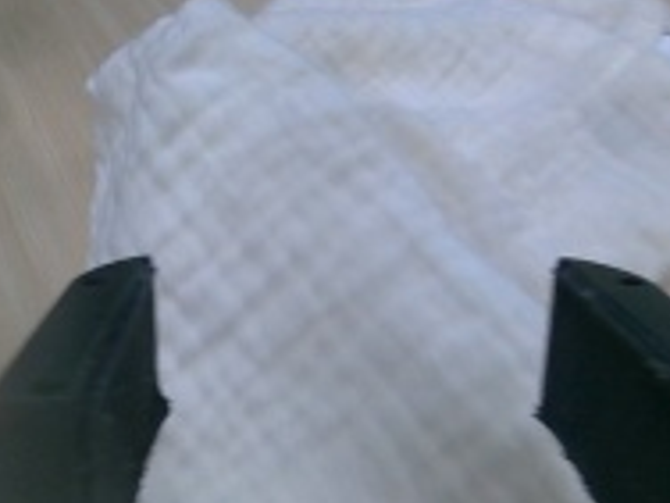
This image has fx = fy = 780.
**What is the true 3D distance from the point at (x=76, y=387) to the point at (x=55, y=48), in metres? Return JSON.**
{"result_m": 0.236}

**Tell me the distance between the camera and the point at (x=183, y=126). [metres] Return JSON.**
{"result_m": 0.180}

**depth of the point at (x=76, y=387)
[metres] Return JSON.**
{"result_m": 0.068}

**Camera-to-point at (x=55, y=48) range, in metres? Return JSON.**
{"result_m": 0.274}

**How far is the point at (x=440, y=465) from me, looking through this camera, in metres? Return JSON.**
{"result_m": 0.148}

**Distance of the point at (x=536, y=105) from the lens, in metres? Return JSON.**
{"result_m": 0.207}

